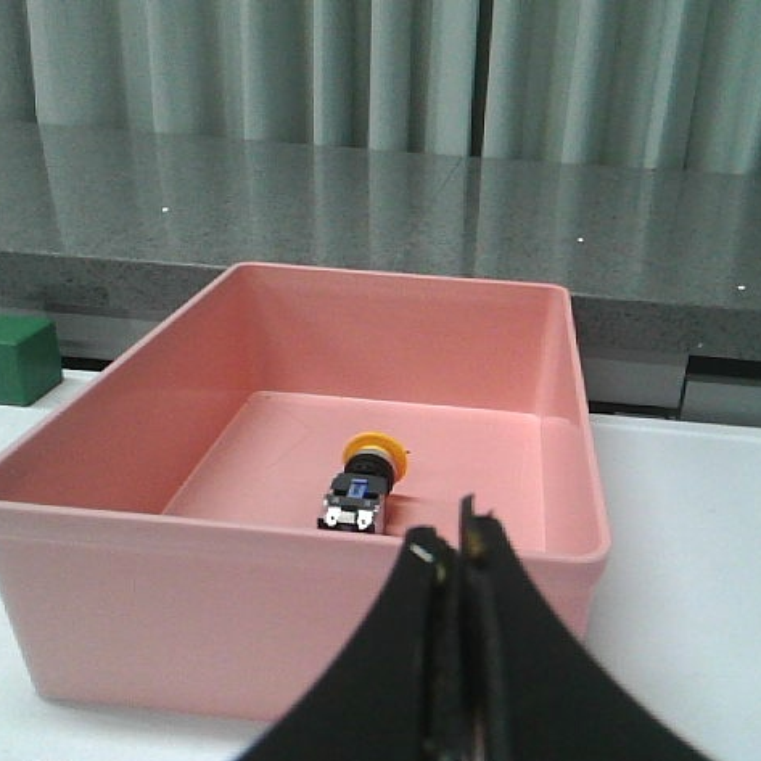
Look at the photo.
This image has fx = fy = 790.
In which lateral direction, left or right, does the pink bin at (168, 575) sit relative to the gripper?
left
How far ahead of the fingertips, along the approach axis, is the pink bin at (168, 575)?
roughly 5.8 inches
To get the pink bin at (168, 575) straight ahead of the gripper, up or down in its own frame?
down
